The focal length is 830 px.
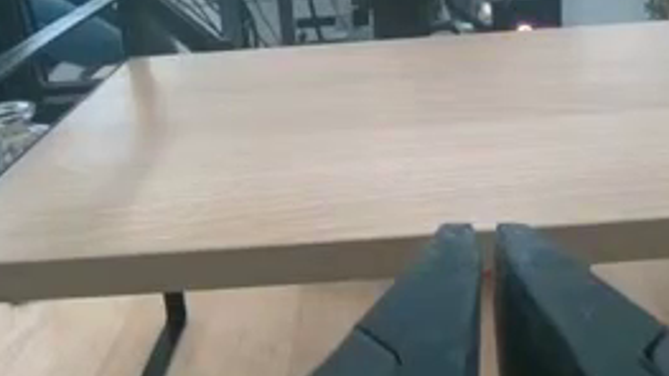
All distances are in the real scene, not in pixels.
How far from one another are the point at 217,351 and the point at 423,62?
0.618 ft

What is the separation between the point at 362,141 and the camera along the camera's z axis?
25.5 centimetres

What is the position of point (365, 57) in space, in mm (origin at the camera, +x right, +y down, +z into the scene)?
(14, -56, 346)

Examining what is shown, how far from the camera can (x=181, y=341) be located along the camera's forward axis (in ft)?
1.433

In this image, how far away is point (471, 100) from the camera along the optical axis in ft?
0.916

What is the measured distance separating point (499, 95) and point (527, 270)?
201 millimetres

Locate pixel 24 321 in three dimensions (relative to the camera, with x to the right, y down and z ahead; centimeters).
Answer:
(-16.8, 7.2, 47.4)

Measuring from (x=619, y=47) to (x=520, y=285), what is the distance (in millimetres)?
261

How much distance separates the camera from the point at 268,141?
260 mm

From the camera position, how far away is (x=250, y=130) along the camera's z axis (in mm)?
271

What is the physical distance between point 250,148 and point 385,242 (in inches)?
2.85

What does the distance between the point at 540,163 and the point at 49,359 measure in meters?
0.306

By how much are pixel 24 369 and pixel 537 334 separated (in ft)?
1.298

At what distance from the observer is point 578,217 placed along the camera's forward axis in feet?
0.654

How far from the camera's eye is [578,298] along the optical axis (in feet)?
0.261

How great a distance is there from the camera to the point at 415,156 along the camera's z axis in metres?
0.241

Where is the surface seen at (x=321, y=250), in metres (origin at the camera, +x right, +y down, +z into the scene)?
(-0.003, 0.015, 0.203)

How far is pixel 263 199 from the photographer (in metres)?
0.225
